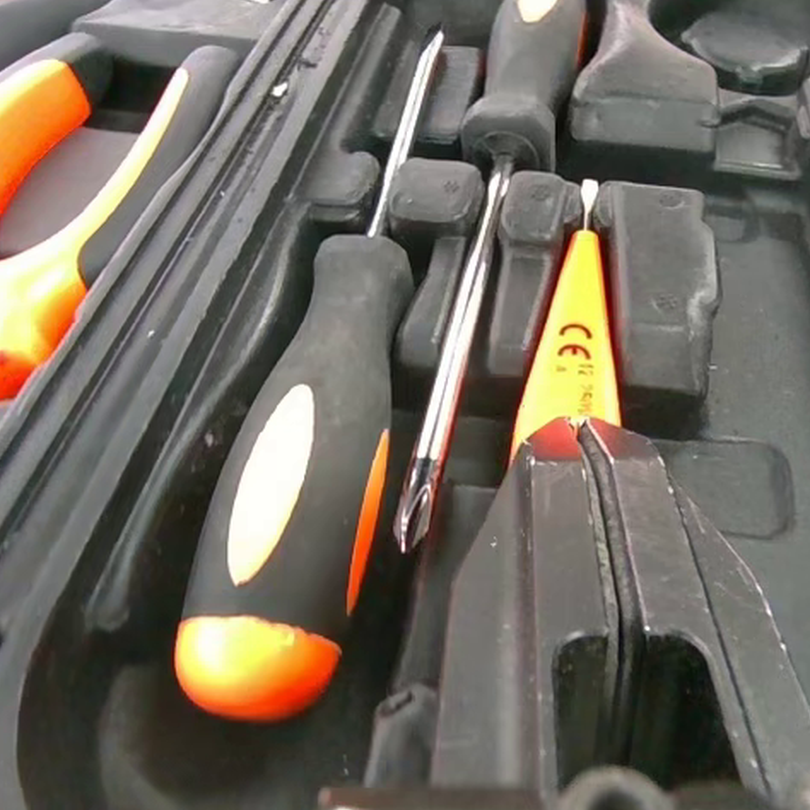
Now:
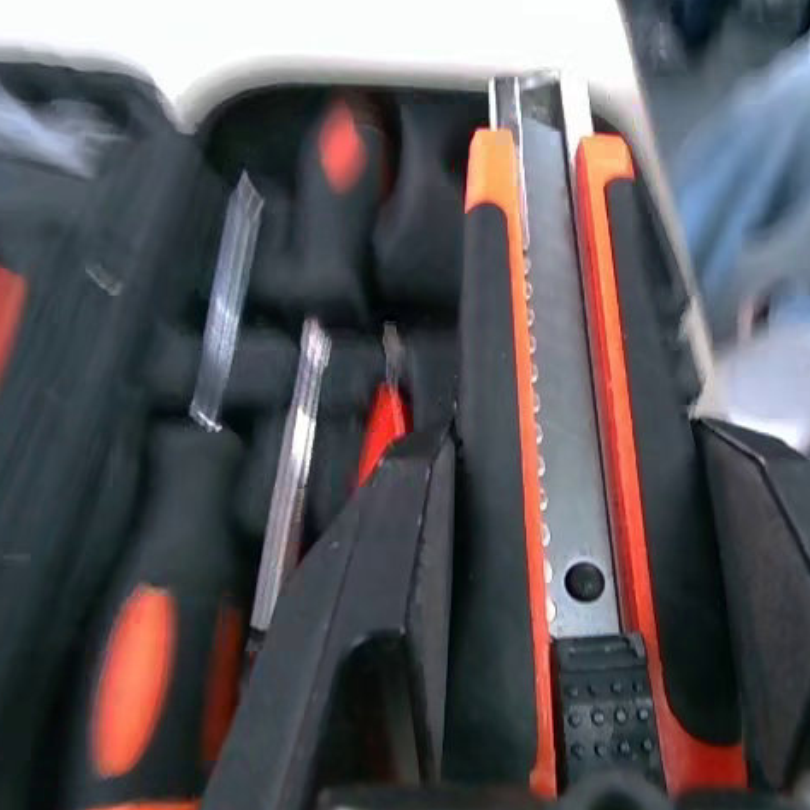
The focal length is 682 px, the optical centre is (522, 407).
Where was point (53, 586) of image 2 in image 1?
[193, 376]
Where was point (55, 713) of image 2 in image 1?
[178, 512]
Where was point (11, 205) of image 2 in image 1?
[202, 32]
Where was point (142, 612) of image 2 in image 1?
[285, 414]
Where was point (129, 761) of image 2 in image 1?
[252, 572]
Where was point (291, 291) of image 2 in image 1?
[481, 124]
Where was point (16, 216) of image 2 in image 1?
[206, 41]
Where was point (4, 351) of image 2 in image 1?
[177, 148]
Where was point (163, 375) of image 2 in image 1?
[334, 192]
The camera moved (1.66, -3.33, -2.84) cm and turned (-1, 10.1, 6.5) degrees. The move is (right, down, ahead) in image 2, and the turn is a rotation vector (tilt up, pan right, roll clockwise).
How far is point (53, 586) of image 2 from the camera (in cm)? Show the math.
Match in image 1: (193, 376)
Lens distortion: small
With the camera's turn undone = (193, 376) rotated by (1, -10.1, -6.5) degrees = (27, 409)
Parallax in y = 409 − 586 = -177 px
Pixels from centre = 409 − 407 = 2 px
Depth = (focal length × move down − pixels from centre × move ahead) / parallax = (682 × (-3.33) − 2 × (-2.84)) / (-177) = (-2271.06 − (-5.68)) / (-177) = -2265.38 / (-177) = 12.8 cm
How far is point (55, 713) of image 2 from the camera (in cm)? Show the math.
Match in image 1: (178, 512)
Lens distortion: small
With the camera's turn undone = (178, 512) rotated by (1, -10.1, -6.5) degrees = (28, 561)
Parallax in y = 561 − 713 = -152 px
Pixels from centre = 561 − 407 = 154 px
Depth = (focal length × move down − pixels from centre × move ahead) / parallax = (682 × (-3.33) − 154 × (-2.84)) / (-152) = (-2271.06 − (-437.36)) / (-152) = -1833.7 / (-152) = 12.1 cm
